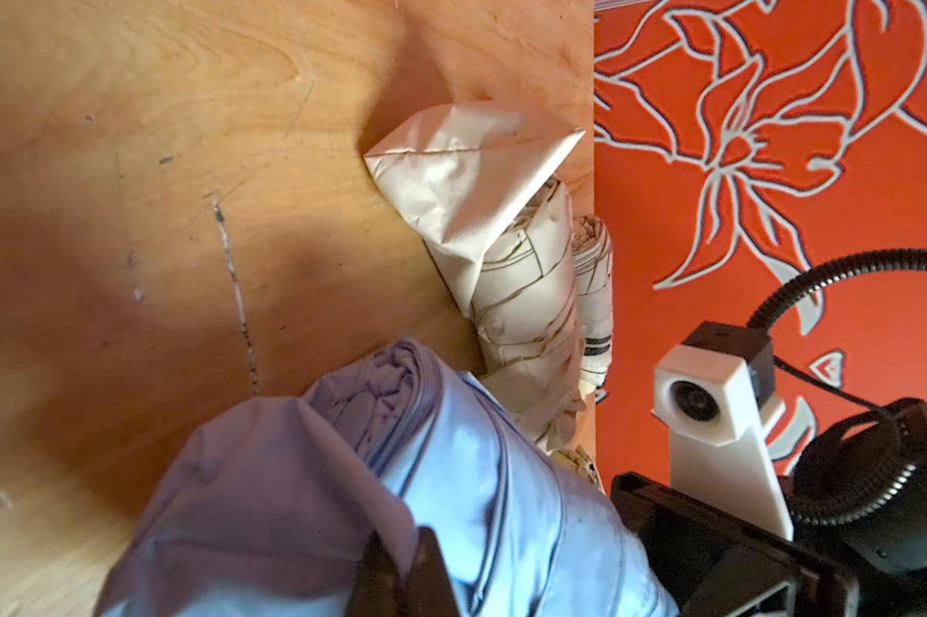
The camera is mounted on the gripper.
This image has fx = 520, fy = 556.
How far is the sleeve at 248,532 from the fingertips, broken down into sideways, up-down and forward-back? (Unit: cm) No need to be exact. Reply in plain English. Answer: 3 centimetres left, 0 centimetres up and 0 centimetres forward, relative to the hand.
